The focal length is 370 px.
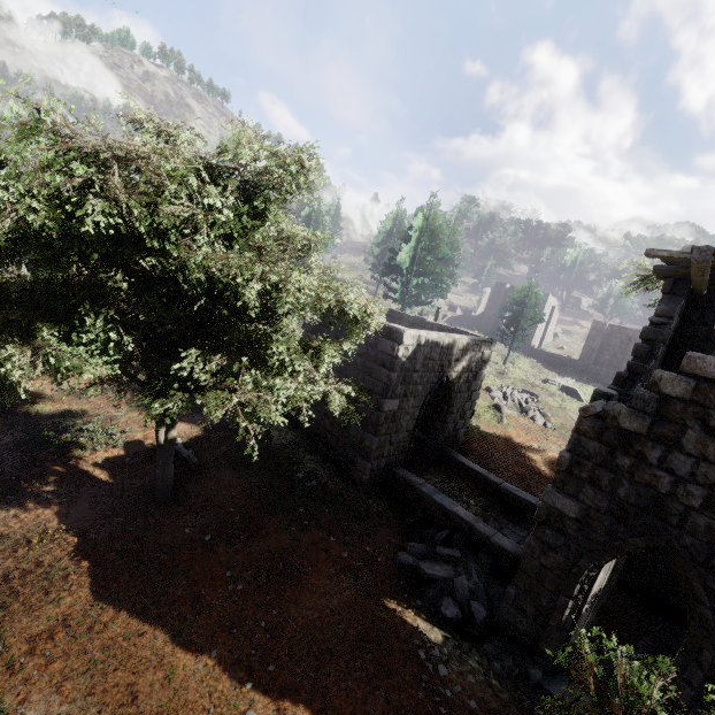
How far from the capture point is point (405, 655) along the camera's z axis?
22.8 feet

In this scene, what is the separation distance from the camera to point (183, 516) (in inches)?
337

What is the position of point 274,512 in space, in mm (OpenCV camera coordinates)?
(-2138, 3974, 9452)

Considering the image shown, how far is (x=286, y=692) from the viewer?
602 centimetres

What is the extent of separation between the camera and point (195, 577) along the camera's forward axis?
7.30m

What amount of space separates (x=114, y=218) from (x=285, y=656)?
24.6 ft

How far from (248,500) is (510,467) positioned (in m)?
11.2

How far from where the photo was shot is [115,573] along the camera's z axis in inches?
272

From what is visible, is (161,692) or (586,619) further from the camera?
(586,619)

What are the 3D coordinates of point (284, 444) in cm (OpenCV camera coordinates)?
(-246, 293, 1242)

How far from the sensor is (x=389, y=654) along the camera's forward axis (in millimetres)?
6877

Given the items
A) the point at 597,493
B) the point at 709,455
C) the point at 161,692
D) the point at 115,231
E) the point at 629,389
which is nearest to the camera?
the point at 115,231

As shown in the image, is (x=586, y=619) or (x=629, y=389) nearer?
(x=586, y=619)

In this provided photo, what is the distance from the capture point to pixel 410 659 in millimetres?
6990

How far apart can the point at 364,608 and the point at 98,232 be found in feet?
27.0

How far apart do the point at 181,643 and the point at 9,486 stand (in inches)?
244

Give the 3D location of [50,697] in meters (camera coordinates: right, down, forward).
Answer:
(-4.36, 4.82, 5.24)

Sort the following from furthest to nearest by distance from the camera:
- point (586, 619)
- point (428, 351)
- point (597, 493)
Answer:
point (428, 351), point (586, 619), point (597, 493)

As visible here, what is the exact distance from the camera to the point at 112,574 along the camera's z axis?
22.6 ft

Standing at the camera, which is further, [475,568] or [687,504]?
[475,568]

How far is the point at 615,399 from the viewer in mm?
7959

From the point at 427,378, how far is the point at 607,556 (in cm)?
644

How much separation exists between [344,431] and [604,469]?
7.22 meters
